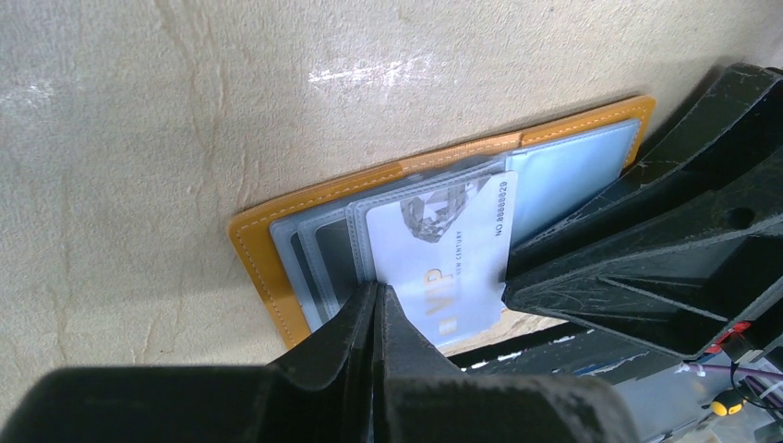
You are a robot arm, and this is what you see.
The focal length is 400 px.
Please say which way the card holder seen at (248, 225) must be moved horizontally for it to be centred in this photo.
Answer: right
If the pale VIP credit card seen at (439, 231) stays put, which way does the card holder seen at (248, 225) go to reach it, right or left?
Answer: right
